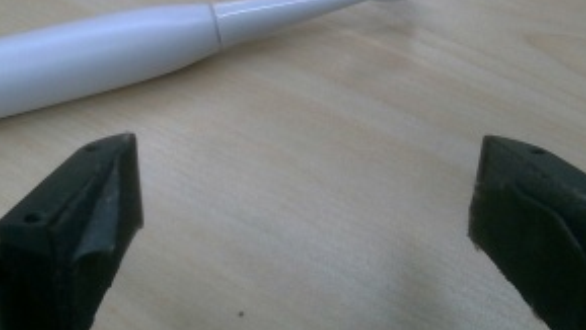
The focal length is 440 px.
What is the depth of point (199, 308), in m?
0.119
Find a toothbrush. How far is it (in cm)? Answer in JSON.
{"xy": [39, 71], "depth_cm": 14.2}
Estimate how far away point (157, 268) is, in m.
0.125
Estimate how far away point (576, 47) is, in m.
0.158
